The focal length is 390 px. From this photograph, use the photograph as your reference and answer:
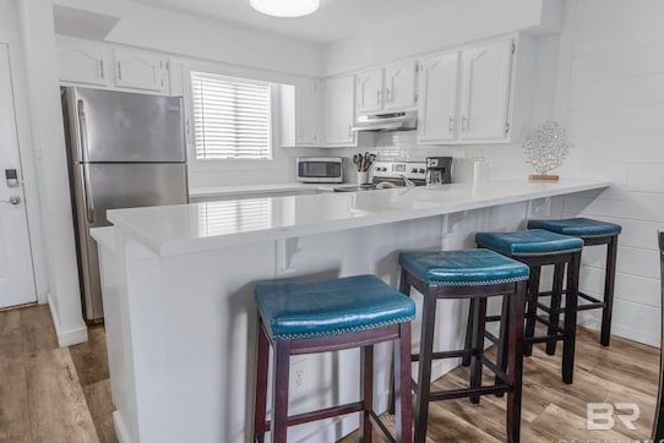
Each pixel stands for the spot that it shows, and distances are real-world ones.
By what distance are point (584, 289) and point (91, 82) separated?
4.18 m

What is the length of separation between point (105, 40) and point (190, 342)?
3023mm

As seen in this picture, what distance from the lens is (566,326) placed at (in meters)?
2.16

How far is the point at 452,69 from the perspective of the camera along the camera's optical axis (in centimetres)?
335

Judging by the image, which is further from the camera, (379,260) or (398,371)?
(379,260)

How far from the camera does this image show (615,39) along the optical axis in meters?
2.70

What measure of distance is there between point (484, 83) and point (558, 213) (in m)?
1.16

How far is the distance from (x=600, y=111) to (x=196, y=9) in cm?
328

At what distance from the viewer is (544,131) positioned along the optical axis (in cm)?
293

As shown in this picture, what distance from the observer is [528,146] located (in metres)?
2.98

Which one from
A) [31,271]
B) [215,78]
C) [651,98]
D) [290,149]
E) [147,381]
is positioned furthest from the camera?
[290,149]

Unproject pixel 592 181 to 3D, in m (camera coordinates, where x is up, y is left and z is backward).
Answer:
(0.27, -1.79, -2.75)

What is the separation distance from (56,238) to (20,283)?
1.14 meters

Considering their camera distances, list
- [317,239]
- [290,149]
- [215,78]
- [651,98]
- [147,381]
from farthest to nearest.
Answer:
[290,149]
[215,78]
[651,98]
[317,239]
[147,381]

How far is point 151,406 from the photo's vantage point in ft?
3.81

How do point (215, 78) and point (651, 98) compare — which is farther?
point (215, 78)

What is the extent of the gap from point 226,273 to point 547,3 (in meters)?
2.93

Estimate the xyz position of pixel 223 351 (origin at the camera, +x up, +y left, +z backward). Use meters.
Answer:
(-0.44, 0.37, -1.31)

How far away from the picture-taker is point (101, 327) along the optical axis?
279 centimetres

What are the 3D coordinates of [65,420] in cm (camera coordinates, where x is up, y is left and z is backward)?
(-93, 125, -178)

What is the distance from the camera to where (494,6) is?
119 inches

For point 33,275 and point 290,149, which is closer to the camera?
point 33,275

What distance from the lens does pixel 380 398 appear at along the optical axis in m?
1.88
